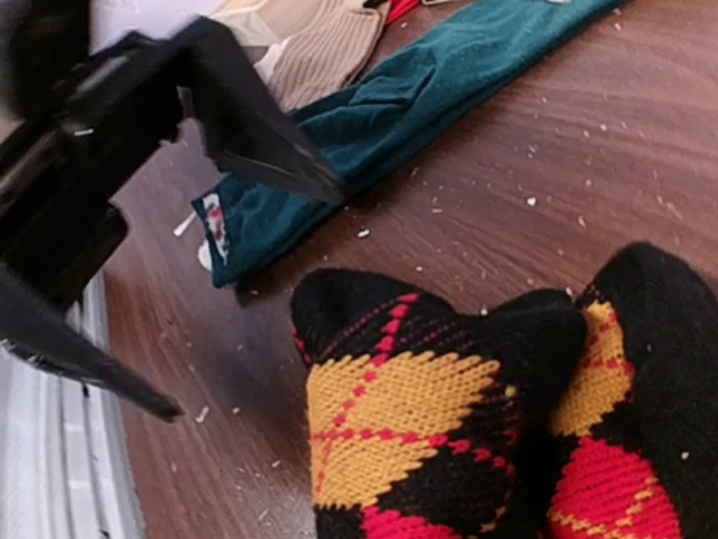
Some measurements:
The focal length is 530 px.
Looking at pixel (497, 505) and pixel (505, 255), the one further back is pixel (505, 255).
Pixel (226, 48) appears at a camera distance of 6.8 inches.
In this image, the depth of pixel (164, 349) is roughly 10.3 inches.
